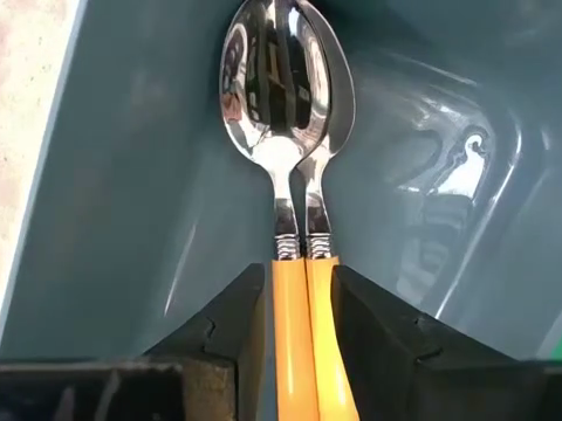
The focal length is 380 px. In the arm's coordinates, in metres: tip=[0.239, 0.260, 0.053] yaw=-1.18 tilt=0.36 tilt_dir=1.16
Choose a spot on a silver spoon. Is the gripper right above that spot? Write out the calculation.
Silver spoon: pixel (285, 59)
Going straight down, the gripper lands at: (317, 253)
Error right in the image ≈ -0.008 m
Error up in the image ≈ 0.069 m
Image right, in the arm's axes = (cos(yaw), sin(yaw)) = (cos(-1.18), sin(-1.18)) = (0.381, -0.925)
Image up, in the arm's axes = (-sin(yaw), cos(yaw)) = (0.925, 0.381)
Move = error right × image right + error up × image up = -0.008 × (0.381, -0.925) + 0.069 × (0.925, 0.381) = (0.061, 0.034) m
New position = tip + move = (0.239, 0.260) + (0.061, 0.034) = (0.300, 0.294) m
Distance to move = √(0.061² + 0.034²) = 0.070 m
Lined up (within 0.02 m)? 0.070 ≥ 0.02, so no
